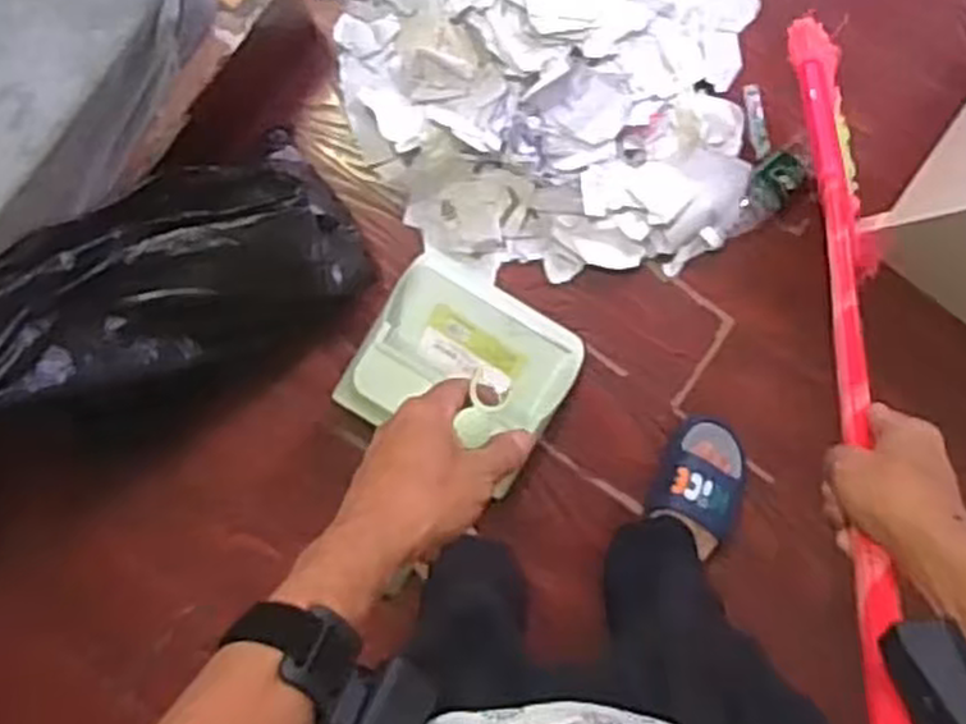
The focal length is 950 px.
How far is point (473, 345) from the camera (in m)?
1.243
